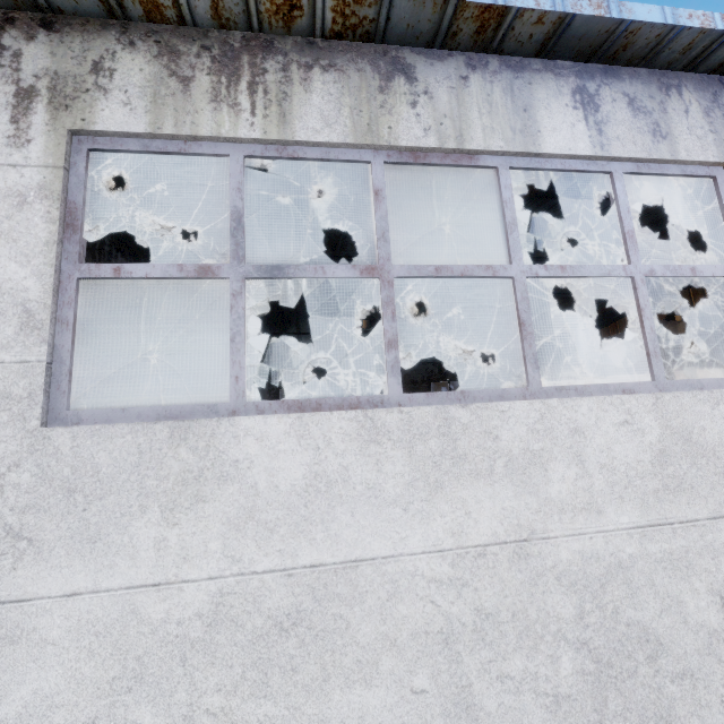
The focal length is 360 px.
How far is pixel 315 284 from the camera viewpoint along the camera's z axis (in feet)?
32.8

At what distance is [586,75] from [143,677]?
224 inches

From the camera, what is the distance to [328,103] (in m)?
2.91

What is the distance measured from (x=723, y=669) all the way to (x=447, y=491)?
90.3 inches

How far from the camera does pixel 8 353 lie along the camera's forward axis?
226cm

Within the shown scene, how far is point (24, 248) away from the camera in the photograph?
239 centimetres

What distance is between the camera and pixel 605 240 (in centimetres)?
779

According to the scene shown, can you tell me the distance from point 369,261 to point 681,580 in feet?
24.0

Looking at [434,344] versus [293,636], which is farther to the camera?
[434,344]

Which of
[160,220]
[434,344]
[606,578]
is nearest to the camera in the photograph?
[606,578]

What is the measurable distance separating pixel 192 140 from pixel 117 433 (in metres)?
2.20

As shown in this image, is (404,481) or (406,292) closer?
(404,481)

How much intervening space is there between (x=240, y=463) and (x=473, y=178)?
4954mm

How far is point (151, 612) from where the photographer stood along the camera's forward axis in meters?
2.12

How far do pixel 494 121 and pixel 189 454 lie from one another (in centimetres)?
356

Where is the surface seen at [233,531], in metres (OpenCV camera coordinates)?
(-0.80, 1.05, 2.25)

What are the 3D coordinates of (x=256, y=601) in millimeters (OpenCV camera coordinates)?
(-643, 1455, 2201)

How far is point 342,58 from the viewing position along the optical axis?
3010 millimetres

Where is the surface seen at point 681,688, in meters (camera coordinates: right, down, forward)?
(2.16, 2.21, 2.45)

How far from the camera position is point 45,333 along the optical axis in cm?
231

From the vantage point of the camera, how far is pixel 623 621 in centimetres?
248

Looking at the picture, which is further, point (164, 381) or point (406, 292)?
point (406, 292)

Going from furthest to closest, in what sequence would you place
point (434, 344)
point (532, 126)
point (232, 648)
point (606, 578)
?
point (434, 344), point (532, 126), point (606, 578), point (232, 648)
